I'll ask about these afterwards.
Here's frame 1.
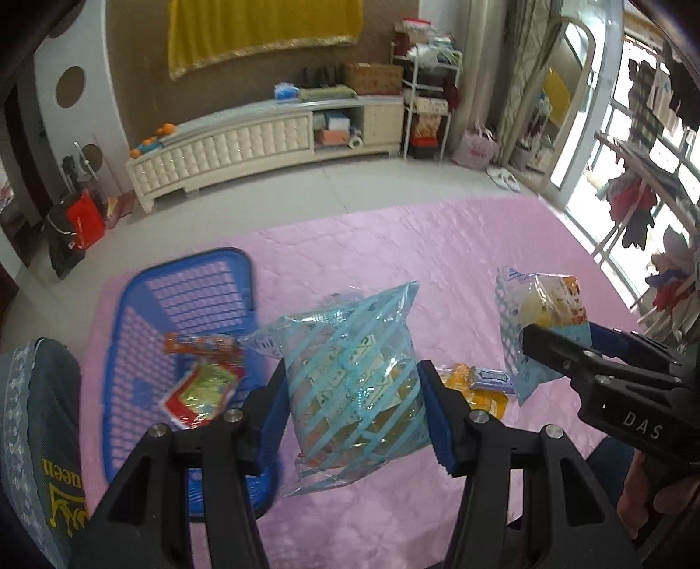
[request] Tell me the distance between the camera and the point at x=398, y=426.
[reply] 9.3 centimetres
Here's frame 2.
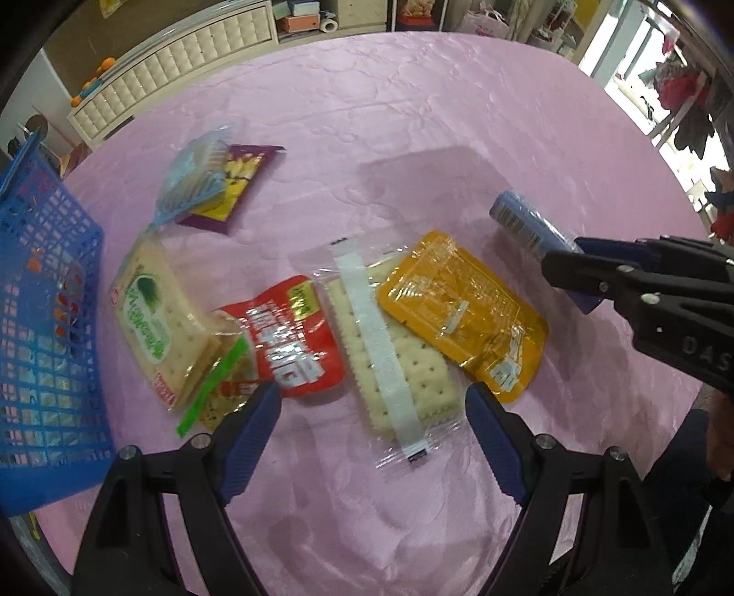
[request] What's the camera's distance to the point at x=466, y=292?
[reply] 13.4 centimetres
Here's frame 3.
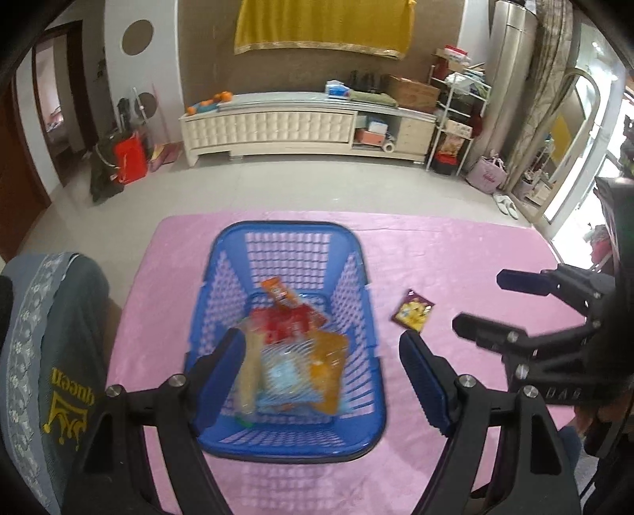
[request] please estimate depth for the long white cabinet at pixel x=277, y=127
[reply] 130.4 centimetres
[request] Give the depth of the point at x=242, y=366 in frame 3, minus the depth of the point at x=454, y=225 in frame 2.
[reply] 8.5 centimetres
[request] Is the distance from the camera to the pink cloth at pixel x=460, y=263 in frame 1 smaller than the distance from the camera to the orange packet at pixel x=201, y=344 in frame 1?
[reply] Nope
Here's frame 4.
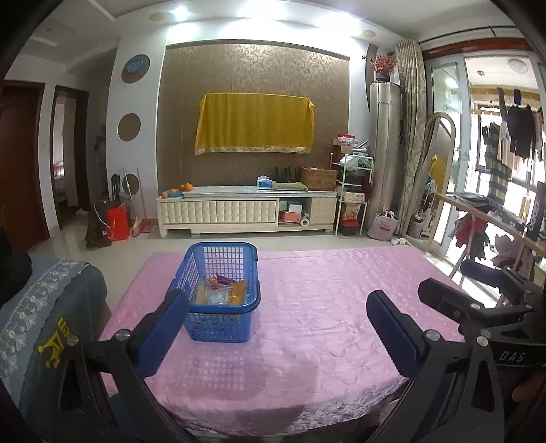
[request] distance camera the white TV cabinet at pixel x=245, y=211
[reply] 183.3 centimetres
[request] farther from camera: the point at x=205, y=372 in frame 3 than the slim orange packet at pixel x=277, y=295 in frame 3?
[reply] Nope
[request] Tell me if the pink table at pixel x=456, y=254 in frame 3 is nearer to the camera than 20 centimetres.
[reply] Nope
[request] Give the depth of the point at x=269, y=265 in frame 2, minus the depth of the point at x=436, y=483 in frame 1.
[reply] -8.6 centimetres
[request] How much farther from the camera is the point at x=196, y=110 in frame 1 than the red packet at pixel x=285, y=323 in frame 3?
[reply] 84.3 centimetres
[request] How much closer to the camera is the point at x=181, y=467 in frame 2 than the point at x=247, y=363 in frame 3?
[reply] 18.7 centimetres
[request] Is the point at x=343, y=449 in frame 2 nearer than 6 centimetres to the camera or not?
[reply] Nope
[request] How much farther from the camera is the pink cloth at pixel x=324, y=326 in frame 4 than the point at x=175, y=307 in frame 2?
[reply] 32.0 centimetres
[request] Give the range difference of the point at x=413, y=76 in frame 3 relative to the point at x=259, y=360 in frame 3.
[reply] 105.1 centimetres
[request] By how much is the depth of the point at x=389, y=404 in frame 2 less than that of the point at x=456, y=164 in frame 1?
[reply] 149.9 centimetres
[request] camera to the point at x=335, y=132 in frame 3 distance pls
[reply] 138.5 centimetres
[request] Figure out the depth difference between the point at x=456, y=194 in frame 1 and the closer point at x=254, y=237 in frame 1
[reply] 90.3 centimetres
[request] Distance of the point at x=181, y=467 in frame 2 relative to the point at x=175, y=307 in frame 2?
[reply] 9.5 centimetres
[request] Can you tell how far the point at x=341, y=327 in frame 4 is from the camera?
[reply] 43.8 centimetres
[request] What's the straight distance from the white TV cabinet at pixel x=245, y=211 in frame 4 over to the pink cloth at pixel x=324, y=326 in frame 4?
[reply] 149.2 centimetres
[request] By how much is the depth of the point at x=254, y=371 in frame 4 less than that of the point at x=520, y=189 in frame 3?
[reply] 121.3 centimetres
